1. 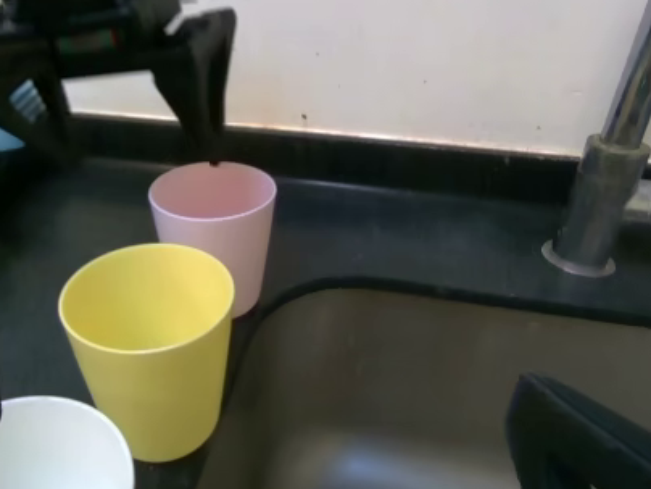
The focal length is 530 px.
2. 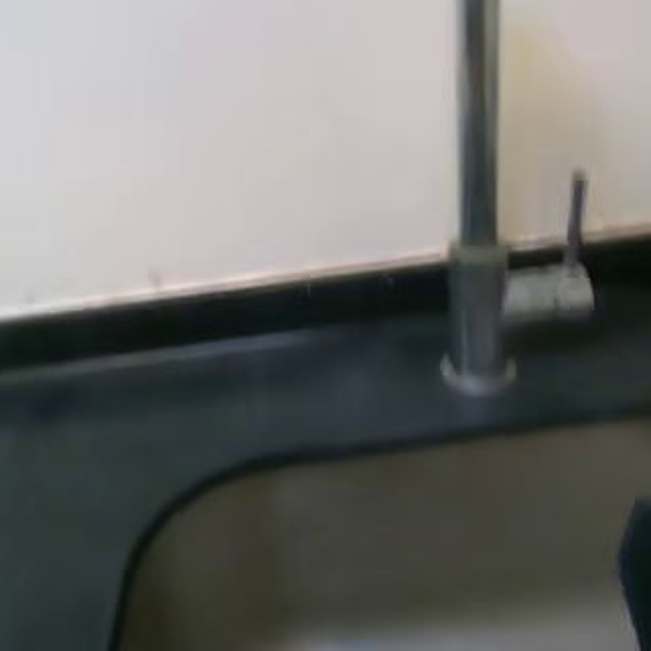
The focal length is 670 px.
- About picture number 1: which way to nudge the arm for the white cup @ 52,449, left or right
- Confirmed: left.
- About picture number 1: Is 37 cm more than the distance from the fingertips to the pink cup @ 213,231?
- yes
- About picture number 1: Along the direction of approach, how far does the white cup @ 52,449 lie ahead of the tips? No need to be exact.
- About 4 cm along the axis.
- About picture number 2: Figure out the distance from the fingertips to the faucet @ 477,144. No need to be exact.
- About 32 cm.
